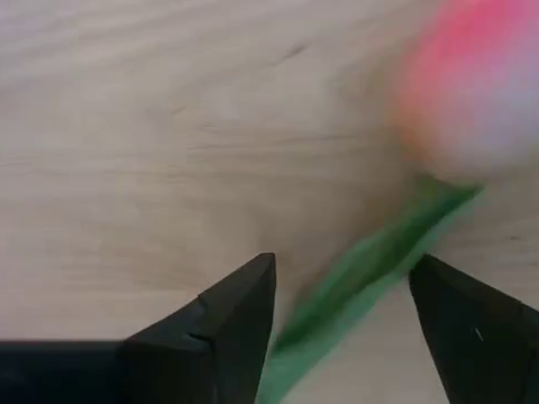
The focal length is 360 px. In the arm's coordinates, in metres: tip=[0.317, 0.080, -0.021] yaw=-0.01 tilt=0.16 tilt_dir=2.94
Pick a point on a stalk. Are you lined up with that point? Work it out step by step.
Stalk: at (371, 269)
Where the gripper would land: (348, 264)
Offset right in the image ≈ 0.006 m
Offset up in the image ≈ 0.006 m
Image right, in the arm's axes = (cos(yaw), sin(yaw)) = (cos(-0.01), sin(-0.01)) = (1.000, -0.010)
Image up, in the arm's axes = (-sin(yaw), cos(yaw)) = (0.010, 1.000)
Move = offset right × image right + offset up × image up = 0.006 × (1.000, -0.010) + 0.006 × (0.010, 1.000) = (0.006, 0.006) m
New position = tip + move = (0.317, 0.080) + (0.006, 0.006) = (0.323, 0.086) m
Distance to move = √(0.006² + 0.006²) = 0.008 m
Lined up (within 0.02 m)? 0.008 < 0.02, so yes
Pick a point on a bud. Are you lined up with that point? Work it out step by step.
Bud: at (503, 79)
Where the gripper would land: (348, 264)
Offset right in the image ≈ 0.031 m
Offset up in the image ≈ 0.053 m
Image right, in the arm's axes = (cos(yaw), sin(yaw)) = (cos(-0.01), sin(-0.01)) = (1.000, -0.010)
Image up, in the arm's axes = (-sin(yaw), cos(yaw)) = (0.010, 1.000)
Move = offset right × image right + offset up × image up = 0.031 × (1.000, -0.010) + 0.053 × (0.010, 1.000) = (0.032, 0.053) m
New position = tip + move = (0.317, 0.080) + (0.032, 0.053) = (0.349, 0.133) m
Distance to move = √(0.032² + 0.053²) = 0.062 m
Lined up (within 0.02 m)? 0.062 ≥ 0.02, so no
